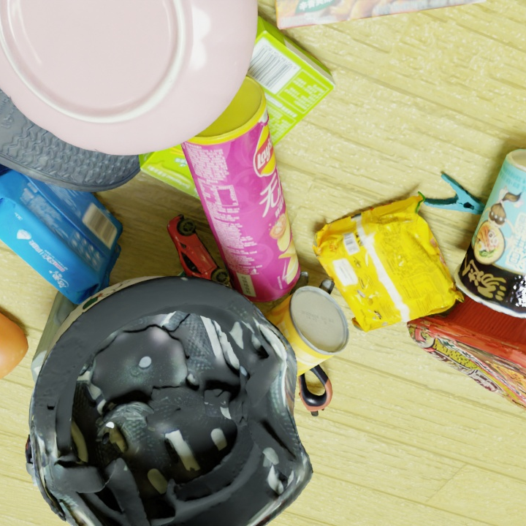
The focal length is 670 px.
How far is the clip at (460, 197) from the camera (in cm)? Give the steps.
Edges: (441, 176), (484, 207)
Actual size across the view ≈ 4.8 cm
Size in pixels = √((484 - 441)² + (207 - 176)²) = 53 px
Depth = focal length × actual size / size in pixels = 670 × 4.8 / 53 = 60.7 cm
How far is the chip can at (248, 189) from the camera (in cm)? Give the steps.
Edges: (243, 79), (287, 293)
Actual size across the view ≈ 18.3 cm
Size in pixels = √((287 - 243)² + (293 - 79)²) = 218 px
Depth = focal length × actual size / size in pixels = 670 × 18.3 / 218 = 56.2 cm
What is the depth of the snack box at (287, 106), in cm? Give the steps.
Edges: (300, 45), (177, 189)
Actual size across the view ≈ 15.7 cm
Size in pixels = √((300 - 177)² + (189 - 45)²) = 189 px
Depth = focal length × actual size / size in pixels = 670 × 15.7 / 189 = 55.7 cm
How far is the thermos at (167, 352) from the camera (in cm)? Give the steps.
Edges: (169, 276), (169, 446)
Actual size across the view ≈ 18.2 cm
Size in pixels = 446 - 276 = 170 px
Depth = focal length × actual size / size in pixels = 670 × 18.2 / 170 = 71.7 cm
